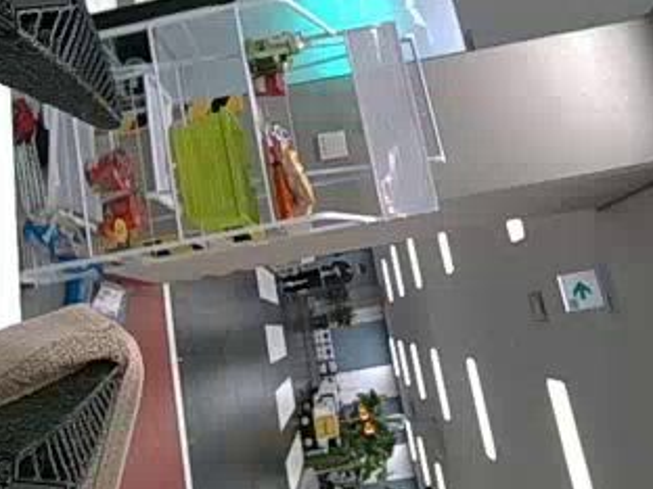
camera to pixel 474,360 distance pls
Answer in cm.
Maybe 606.1 cm.
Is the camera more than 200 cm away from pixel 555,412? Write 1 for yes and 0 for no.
1
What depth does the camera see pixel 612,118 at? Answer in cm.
It's roughly 201.6 cm from the lens.
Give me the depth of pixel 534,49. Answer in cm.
Somewhere near 209.3 cm.
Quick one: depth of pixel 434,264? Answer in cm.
Around 724.9 cm.
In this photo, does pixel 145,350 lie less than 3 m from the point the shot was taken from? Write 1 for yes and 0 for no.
1
